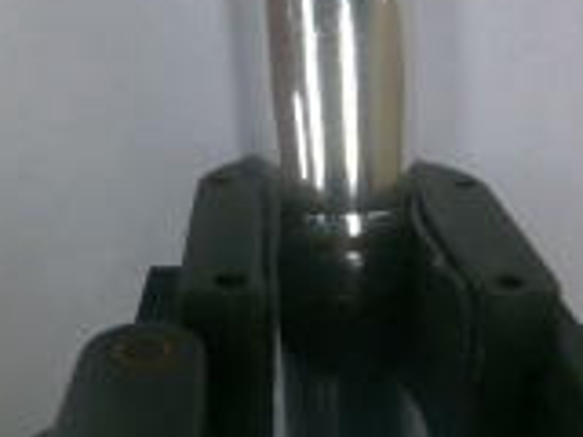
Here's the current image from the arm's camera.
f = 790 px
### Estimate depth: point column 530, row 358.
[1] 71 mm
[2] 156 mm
1

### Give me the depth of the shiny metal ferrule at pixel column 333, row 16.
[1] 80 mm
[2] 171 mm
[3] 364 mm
1

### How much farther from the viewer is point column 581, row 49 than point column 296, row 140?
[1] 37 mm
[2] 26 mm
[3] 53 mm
2

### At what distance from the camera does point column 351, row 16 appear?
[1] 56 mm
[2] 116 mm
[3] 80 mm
3

